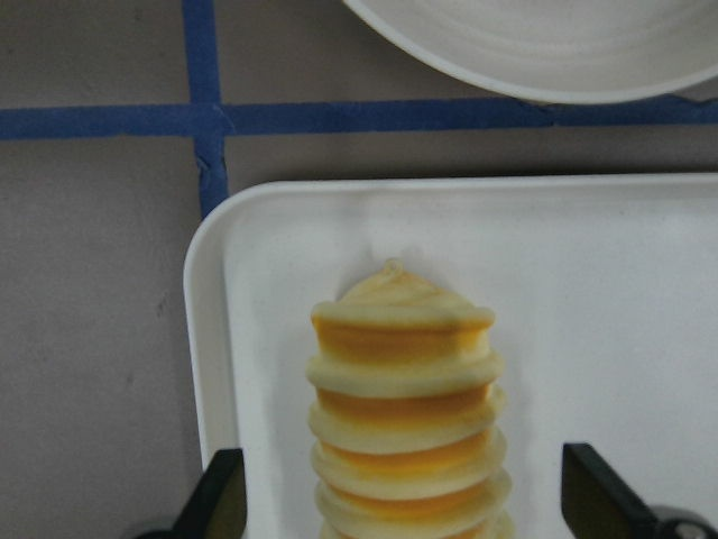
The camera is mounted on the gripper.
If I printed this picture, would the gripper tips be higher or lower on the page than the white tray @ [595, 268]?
Lower
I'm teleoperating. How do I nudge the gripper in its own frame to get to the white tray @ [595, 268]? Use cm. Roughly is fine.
Right by 7 centimetres, then up by 5 centimetres, then forward by 3 centimetres
